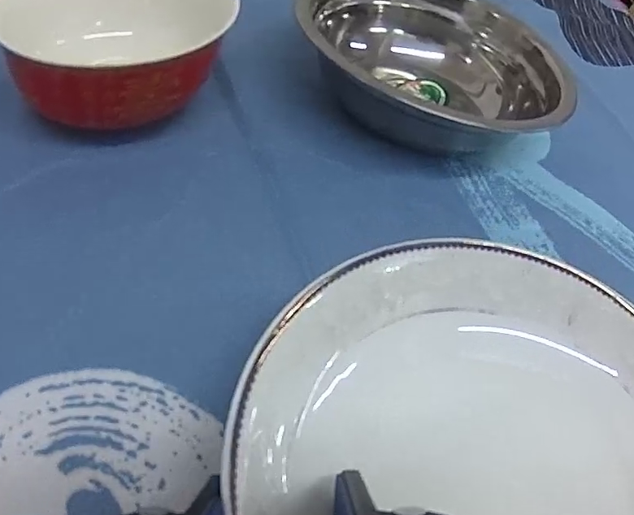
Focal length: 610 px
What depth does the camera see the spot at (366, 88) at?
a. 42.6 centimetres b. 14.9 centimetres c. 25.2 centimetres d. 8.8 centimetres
c
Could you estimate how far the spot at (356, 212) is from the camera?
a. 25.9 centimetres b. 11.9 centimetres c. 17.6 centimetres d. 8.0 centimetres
a
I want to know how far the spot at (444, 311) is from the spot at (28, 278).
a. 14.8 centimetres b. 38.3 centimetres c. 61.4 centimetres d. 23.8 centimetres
a
